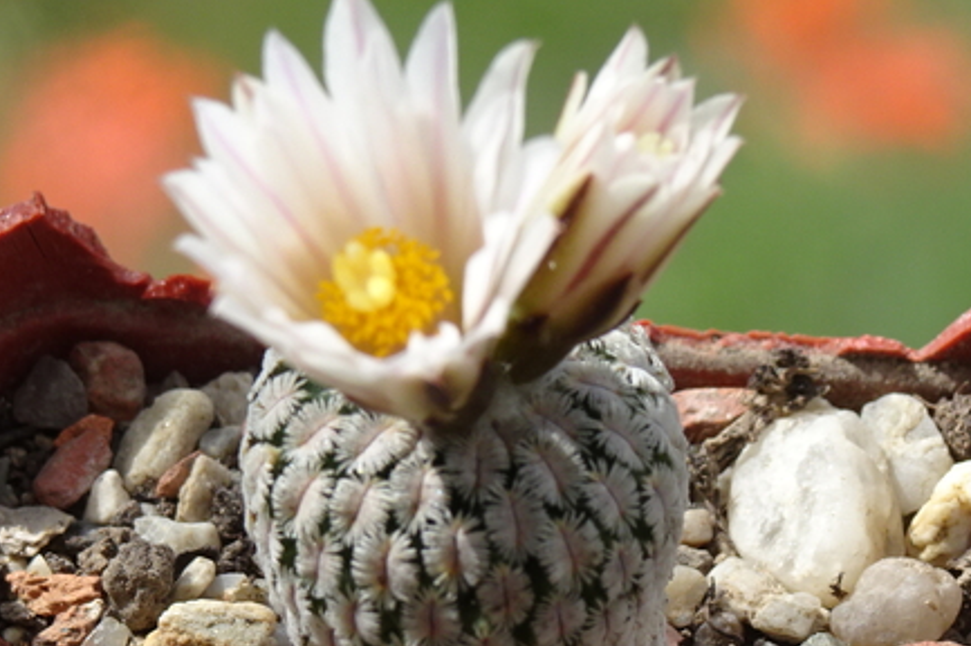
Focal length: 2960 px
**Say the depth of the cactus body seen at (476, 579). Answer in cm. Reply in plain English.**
Along the camera's viewing axis, the cactus body seen at (476, 579) is 15.6 centimetres out.

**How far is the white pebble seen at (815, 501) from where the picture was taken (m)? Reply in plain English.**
The camera is separated from the white pebble seen at (815, 501) by 0.195 metres.

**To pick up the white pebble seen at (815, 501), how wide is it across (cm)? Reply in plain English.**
From the image, the width of the white pebble seen at (815, 501) is estimated at 1.1 centimetres.

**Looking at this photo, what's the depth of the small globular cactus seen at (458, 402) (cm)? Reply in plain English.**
The small globular cactus seen at (458, 402) lies at roughly 15.1 centimetres from the camera.

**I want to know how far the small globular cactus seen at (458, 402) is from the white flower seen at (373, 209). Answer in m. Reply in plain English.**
Measured point to point, the small globular cactus seen at (458, 402) and the white flower seen at (373, 209) are 0.011 metres apart.

